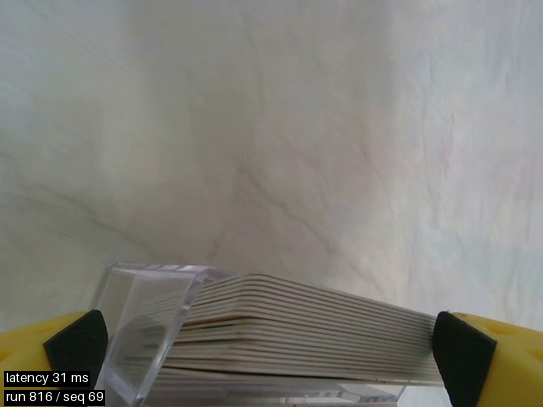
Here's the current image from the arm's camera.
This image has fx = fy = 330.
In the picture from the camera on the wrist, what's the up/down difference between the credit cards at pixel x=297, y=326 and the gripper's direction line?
Up by 1.2 cm
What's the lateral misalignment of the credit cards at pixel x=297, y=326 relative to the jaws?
Right by 0.6 cm
